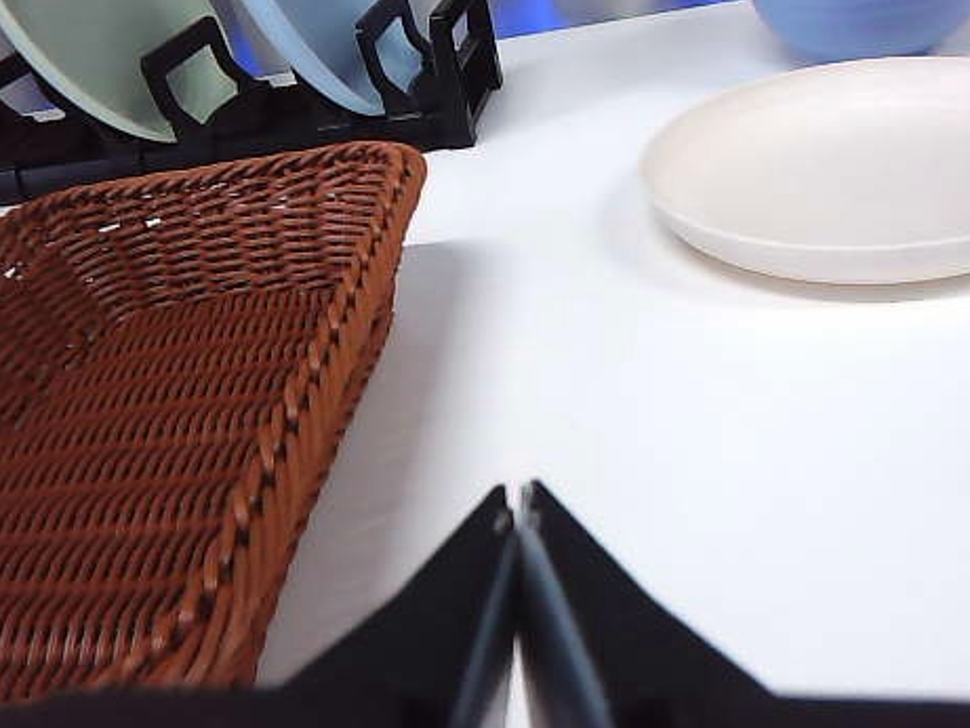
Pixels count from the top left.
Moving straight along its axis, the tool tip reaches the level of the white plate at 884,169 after 33.5 cm.
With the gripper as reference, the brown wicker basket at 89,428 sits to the left.
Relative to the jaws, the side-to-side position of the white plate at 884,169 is 17.0 cm right.
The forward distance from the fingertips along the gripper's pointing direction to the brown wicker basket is 23.1 cm.
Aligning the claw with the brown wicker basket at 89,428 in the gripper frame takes 17.0 cm left and 10.1 cm down.
